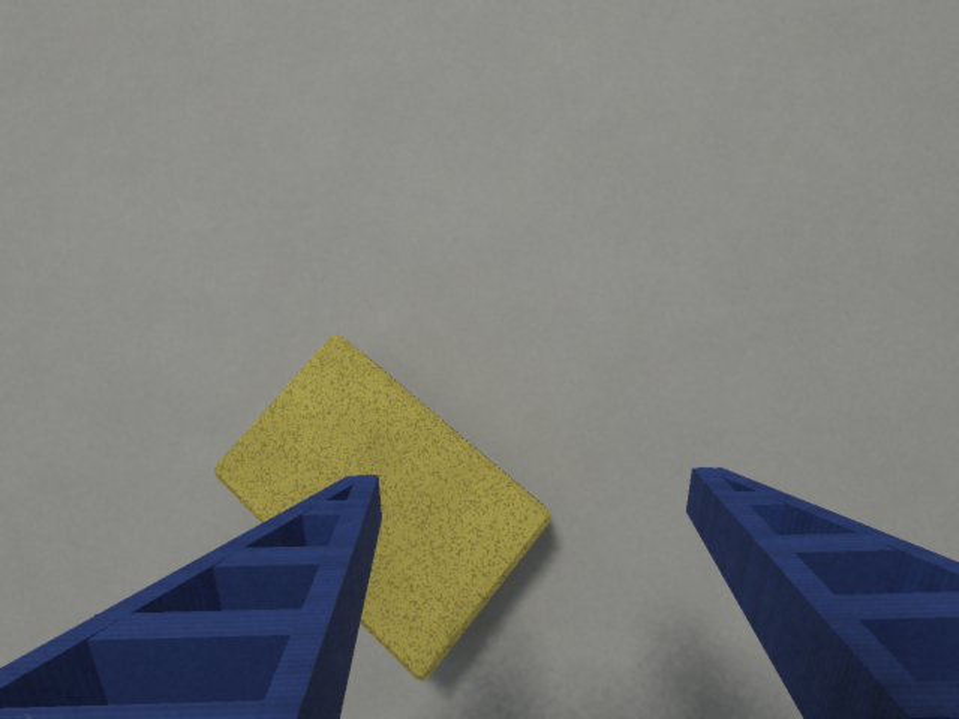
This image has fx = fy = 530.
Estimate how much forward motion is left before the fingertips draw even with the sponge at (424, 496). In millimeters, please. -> 82 mm.
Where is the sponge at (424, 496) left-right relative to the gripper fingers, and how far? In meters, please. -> 0.026 m to the left.
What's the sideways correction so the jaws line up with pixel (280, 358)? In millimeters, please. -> 95 mm to the left.
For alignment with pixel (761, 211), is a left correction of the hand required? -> No.
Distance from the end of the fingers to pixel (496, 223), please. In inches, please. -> 6.9 in.
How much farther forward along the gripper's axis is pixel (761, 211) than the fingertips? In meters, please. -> 0.160 m.
